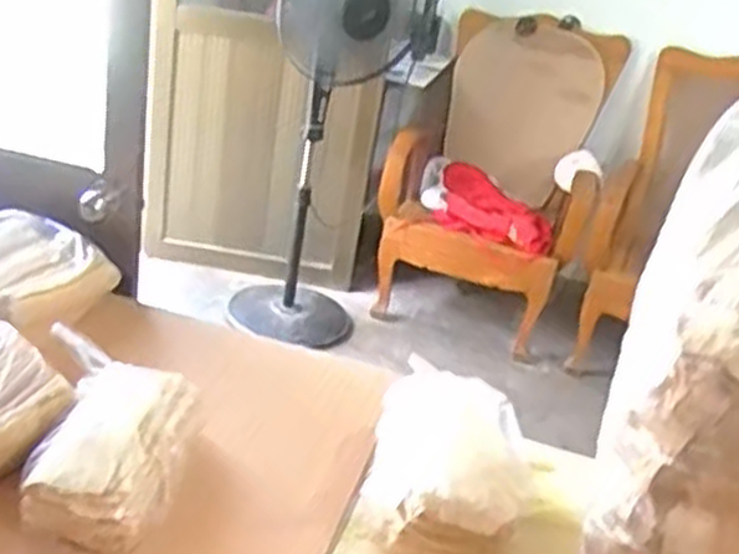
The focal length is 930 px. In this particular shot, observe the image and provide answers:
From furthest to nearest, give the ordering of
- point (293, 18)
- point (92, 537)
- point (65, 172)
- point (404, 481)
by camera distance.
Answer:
point (293, 18) → point (65, 172) → point (404, 481) → point (92, 537)

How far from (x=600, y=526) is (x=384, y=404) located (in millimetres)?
399

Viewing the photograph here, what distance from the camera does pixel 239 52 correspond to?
288.4 centimetres

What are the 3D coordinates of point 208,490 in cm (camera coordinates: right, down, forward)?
(-19.8, 26.0, 111.7)

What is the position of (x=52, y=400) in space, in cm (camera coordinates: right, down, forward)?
(-40.2, 15.7, 114.4)

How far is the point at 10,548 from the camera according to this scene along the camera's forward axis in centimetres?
104.2

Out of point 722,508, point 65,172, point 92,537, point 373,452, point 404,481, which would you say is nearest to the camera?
point 722,508

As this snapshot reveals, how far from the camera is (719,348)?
2.873 ft

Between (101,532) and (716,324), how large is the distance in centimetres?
67.6

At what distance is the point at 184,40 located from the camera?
284.6 centimetres

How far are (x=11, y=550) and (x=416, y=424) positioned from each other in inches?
20.55

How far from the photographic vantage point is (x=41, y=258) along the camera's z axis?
1418 mm

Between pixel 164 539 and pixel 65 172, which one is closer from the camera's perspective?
pixel 164 539

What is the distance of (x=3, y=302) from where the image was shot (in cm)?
133.2

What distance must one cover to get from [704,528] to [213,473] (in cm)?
57.1

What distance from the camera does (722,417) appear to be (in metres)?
0.870

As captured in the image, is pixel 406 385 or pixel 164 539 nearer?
pixel 164 539

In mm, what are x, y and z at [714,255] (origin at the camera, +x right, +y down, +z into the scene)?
(331, -20, 946)

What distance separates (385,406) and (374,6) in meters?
1.372

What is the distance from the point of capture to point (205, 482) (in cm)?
112.9

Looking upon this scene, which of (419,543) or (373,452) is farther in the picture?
(373,452)

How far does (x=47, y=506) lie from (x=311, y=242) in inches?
78.77

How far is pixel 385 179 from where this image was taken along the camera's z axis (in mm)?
2954
